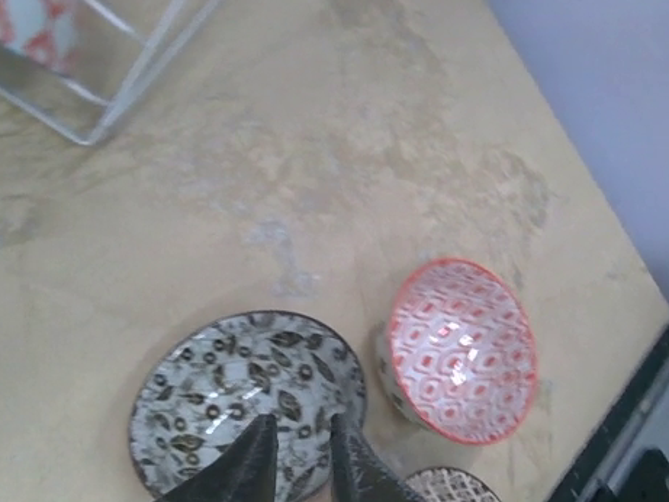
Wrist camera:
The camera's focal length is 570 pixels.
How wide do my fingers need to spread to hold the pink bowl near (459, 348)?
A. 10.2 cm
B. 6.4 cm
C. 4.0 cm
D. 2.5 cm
A
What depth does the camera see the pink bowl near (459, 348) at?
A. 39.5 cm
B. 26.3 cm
A
